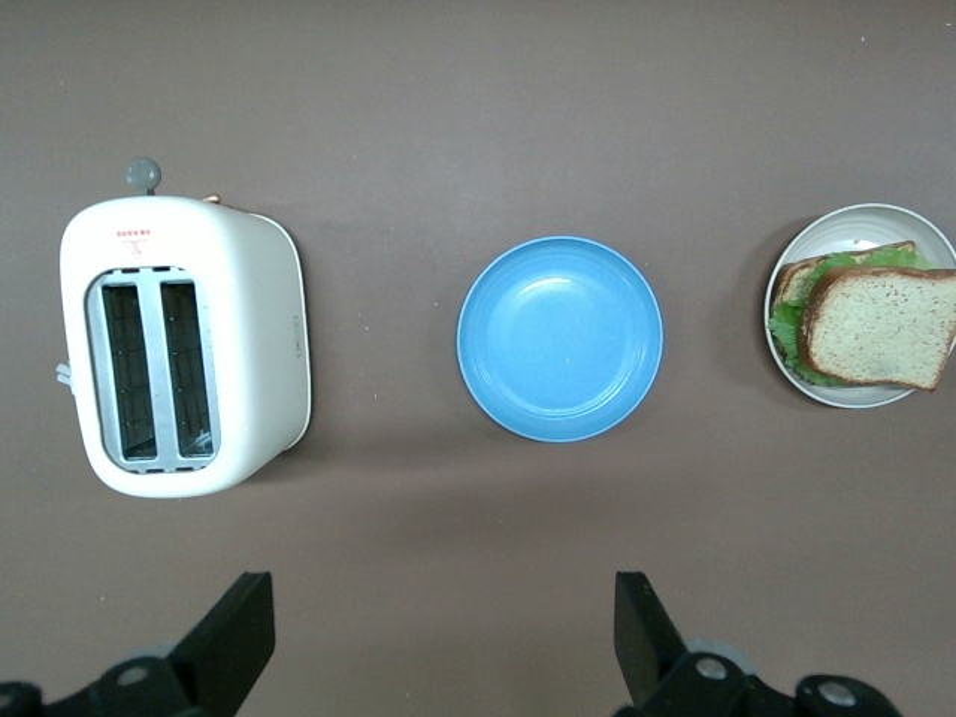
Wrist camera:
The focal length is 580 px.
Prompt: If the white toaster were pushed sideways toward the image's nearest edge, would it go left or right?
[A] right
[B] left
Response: B

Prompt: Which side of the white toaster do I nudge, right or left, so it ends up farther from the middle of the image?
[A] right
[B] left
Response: A

